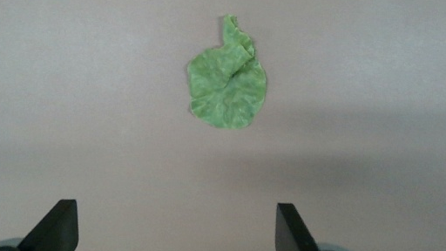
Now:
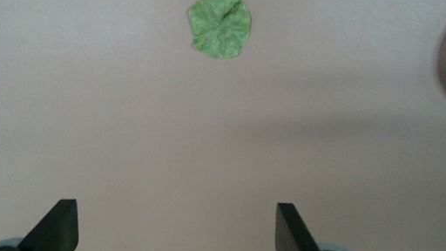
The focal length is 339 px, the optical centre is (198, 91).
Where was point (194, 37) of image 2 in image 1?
[193, 99]
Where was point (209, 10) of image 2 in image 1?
[214, 67]
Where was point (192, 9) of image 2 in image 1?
[192, 63]
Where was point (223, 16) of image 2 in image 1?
[231, 76]
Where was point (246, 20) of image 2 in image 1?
[261, 82]
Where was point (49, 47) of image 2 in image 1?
[5, 99]
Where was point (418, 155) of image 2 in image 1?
out of view
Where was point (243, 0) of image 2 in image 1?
[258, 56]
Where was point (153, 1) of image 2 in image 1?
[144, 50]
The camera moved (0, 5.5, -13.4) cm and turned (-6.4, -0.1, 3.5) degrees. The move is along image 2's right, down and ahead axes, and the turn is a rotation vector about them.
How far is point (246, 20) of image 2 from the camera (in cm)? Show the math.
Match in image 1: (261, 82)
Lens distortion: small
With the camera's turn undone = (261, 82) rotated by (6.4, 0.1, -3.5) degrees = (260, 40)
Disparity in y = 40 - 20 = 20 px
Pixels from centre = 40 - 91 = -51 px
Depth = (focal length * move down - pixels from centre * move ahead) / disparity = (339 * 5.5 - (-51) * (-13.4)) / 20 = (1864.5 - 683.4) / 20 = 1181.1 / 20 = 59.1 cm
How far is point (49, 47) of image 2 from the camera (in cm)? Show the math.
Match in image 1: (5, 99)
Lens distortion: small
With the camera's turn undone = (5, 99) rotated by (6.4, 0.1, -3.5) degrees = (5, 73)
Disparity in x = 5 - 49 = -44 px
Pixels from centre = 5 - 198 = -193 px
Depth = (focal length * move right - pixels from centre * move ahead) / disparity = (339 * 0 - (-193) * (-13.4)) / (-44) = (0 - 2586.2) / (-44) = -2586.2 / (-44) = 58.8 cm
